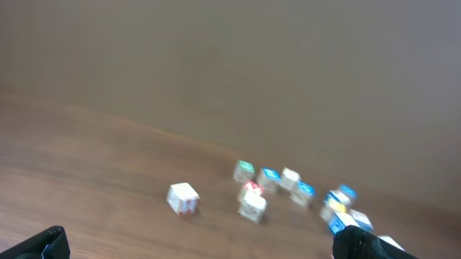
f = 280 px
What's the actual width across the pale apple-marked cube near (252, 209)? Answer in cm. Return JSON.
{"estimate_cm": 3.6}
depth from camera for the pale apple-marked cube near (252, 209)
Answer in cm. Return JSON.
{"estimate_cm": 42.7}
